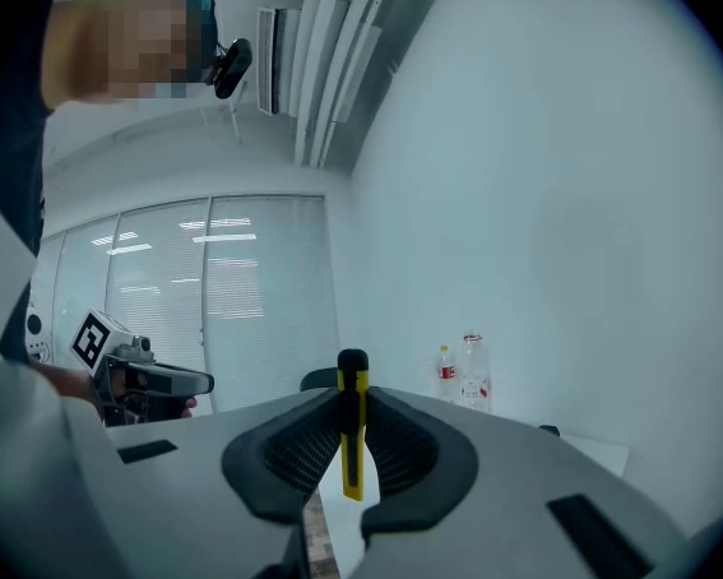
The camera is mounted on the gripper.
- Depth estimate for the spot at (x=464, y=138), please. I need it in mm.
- 581mm from the camera.
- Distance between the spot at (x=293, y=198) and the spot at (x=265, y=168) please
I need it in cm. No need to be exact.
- Somewhere around 49cm.
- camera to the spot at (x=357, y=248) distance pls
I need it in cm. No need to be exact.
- The depth is 180cm.
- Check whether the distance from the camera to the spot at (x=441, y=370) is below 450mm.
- no
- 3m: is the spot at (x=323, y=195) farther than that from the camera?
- no
